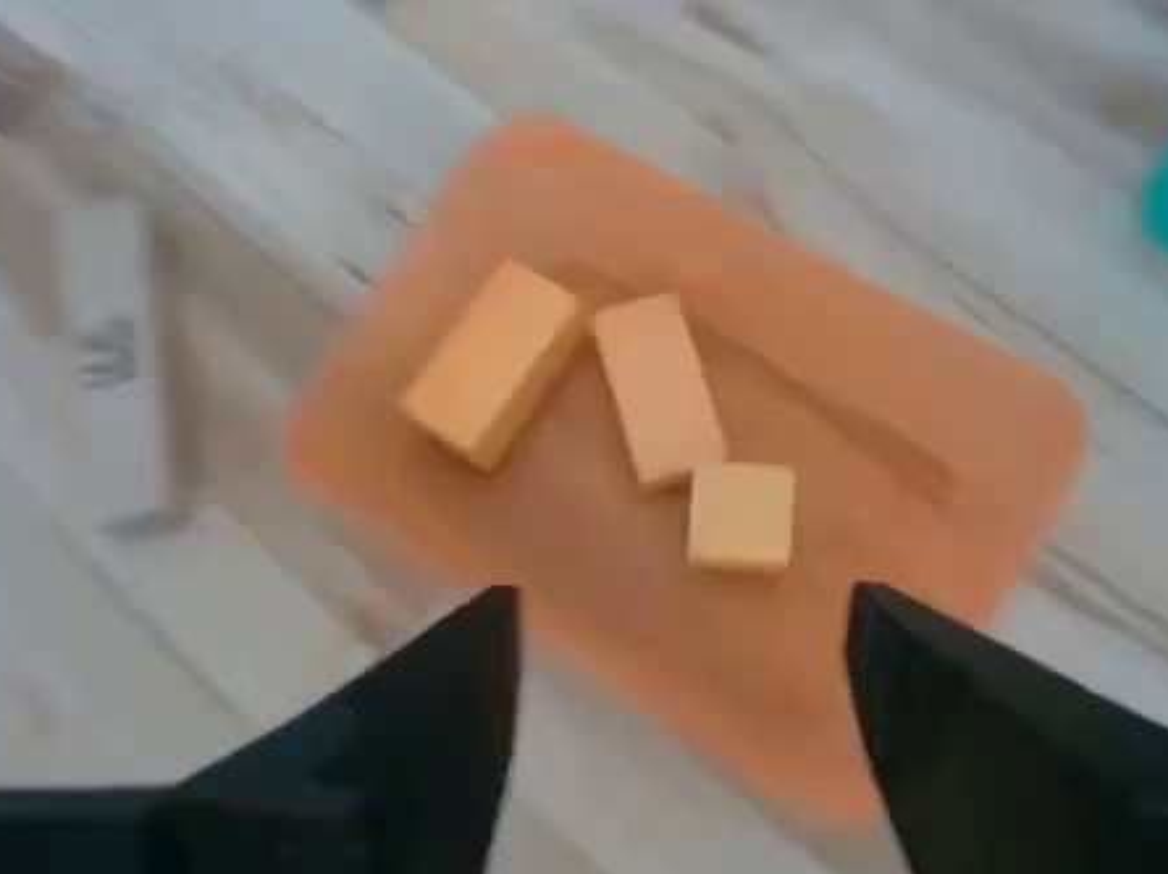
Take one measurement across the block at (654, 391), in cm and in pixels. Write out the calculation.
True span: about 2.9 cm
Edges: (616, 403), (702, 377)
Span in pixels = sqrt((702 - 616)^2 + (403 - 377)^2) = 90 px
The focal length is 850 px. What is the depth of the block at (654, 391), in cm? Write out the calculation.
Distance from the camera = focal length * true span / span in pixels = 850 * 2.9 / 90 = 27.4 cm
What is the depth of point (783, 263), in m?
0.30
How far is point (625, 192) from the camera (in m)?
0.31
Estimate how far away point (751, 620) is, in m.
0.28
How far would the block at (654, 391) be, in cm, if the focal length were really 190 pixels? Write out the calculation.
Distance from the camera = focal length * true span / span in pixels = 190 * 2.9 / 90 = 6.1 cm
